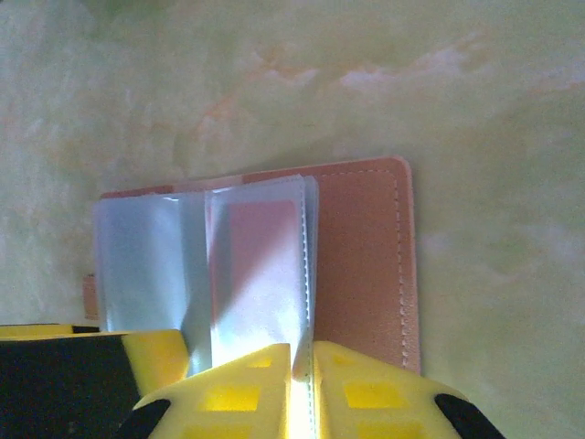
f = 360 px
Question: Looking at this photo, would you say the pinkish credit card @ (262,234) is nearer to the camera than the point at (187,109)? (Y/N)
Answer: Y

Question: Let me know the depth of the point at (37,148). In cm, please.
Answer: It's 23.4 centimeters away.

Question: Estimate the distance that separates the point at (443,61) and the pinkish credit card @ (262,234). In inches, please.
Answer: 2.9 inches

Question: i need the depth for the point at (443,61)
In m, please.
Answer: Somewhere near 0.095 meters.

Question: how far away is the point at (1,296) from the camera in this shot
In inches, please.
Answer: Depth: 11.2 inches.

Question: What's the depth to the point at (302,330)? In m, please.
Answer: The camera is 0.116 meters from the point at (302,330).

